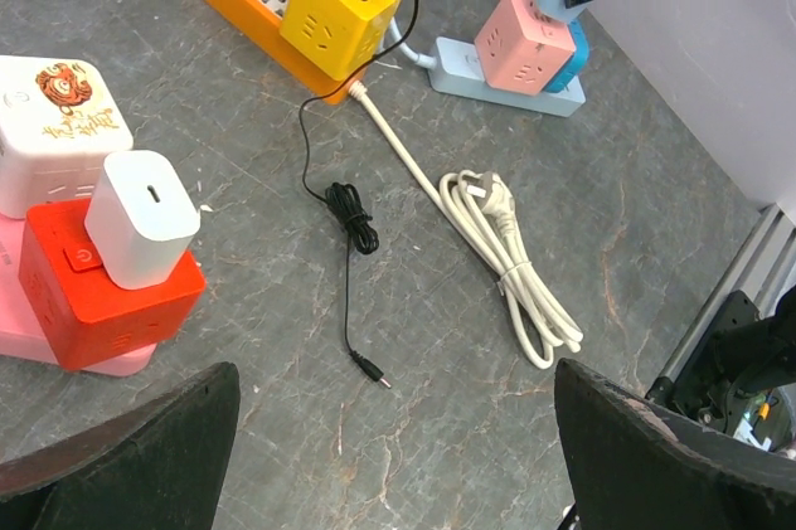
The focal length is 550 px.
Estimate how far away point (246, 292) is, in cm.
35.7
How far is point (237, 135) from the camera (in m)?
0.398
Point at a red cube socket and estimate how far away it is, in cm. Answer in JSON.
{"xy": [101, 320], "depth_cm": 22.6}
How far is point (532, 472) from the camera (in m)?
0.399
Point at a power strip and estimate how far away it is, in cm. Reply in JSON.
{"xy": [457, 78], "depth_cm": 49.4}
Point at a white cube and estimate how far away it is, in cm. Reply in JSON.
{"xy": [45, 129], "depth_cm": 24.7}
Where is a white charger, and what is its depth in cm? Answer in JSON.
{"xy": [142, 219], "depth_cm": 21.0}
